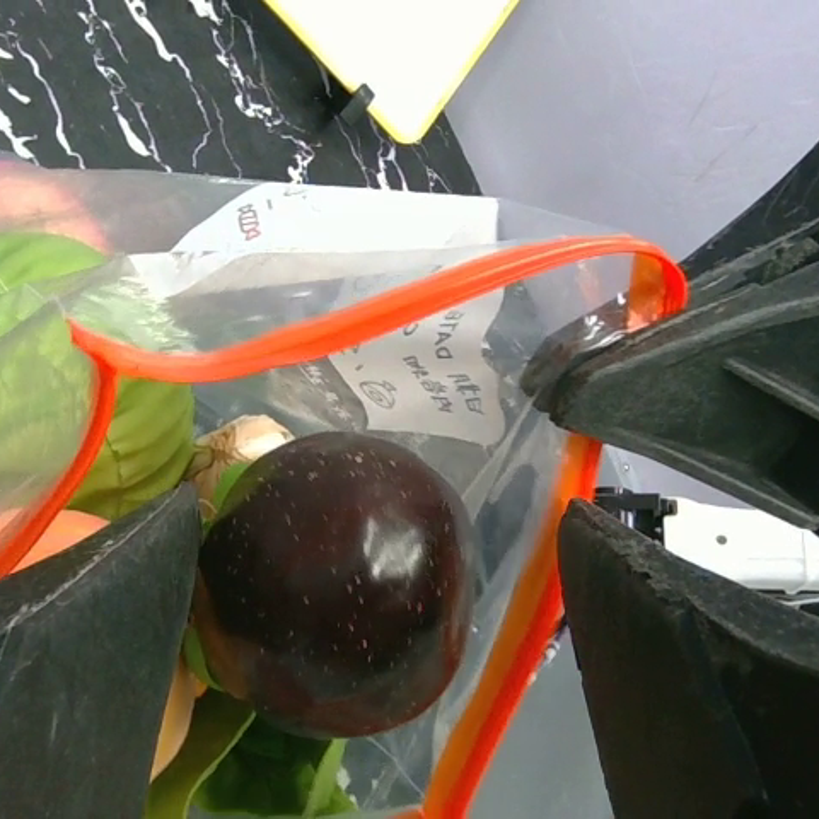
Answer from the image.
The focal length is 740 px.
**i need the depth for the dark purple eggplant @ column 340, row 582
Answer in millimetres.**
approx. 132 millimetres

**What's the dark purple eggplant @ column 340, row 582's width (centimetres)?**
approx. 5.4 centimetres

